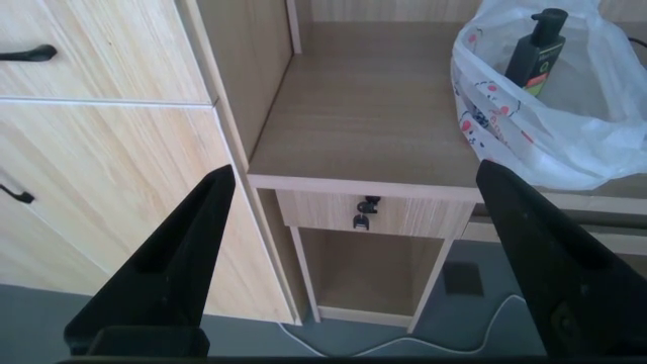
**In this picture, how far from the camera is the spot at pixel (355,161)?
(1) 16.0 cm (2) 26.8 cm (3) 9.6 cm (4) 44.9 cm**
(4) 44.9 cm

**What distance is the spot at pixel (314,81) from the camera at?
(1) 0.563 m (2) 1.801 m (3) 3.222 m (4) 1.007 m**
(1) 0.563 m

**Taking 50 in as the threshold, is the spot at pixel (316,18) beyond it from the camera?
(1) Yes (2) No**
(2) No

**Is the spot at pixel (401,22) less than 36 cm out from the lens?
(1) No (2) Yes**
(1) No

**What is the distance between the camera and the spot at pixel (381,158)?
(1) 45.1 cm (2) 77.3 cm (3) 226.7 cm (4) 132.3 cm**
(1) 45.1 cm

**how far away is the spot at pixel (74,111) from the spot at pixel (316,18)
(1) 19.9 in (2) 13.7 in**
(1) 19.9 in

